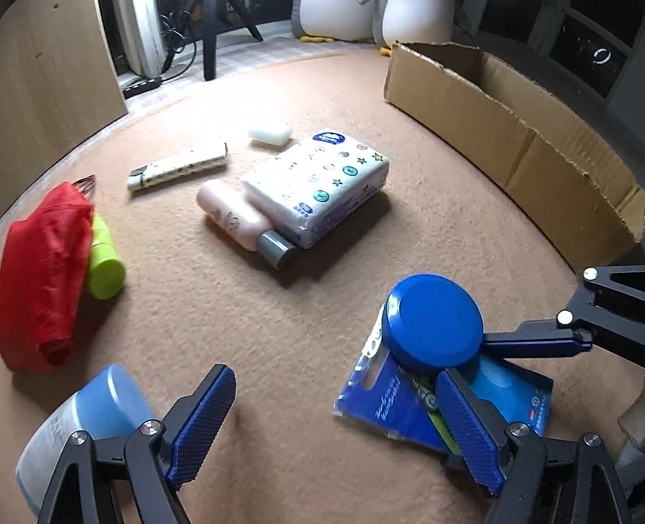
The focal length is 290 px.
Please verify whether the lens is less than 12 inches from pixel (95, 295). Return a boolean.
True

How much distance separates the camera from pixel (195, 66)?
In this image, the depth of pixel (195, 66) is roughly 13.1 inches.

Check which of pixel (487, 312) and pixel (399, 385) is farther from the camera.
Ranking pixel (487, 312) and pixel (399, 385) by depth, the farther comes out as pixel (487, 312).

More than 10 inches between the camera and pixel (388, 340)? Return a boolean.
False

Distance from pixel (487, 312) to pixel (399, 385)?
Straight-line distance, pixel (399, 385) to pixel (487, 312): 2.7 inches.

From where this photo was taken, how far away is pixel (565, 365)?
From the lens, pixel (565, 365) is about 4.8 inches away.

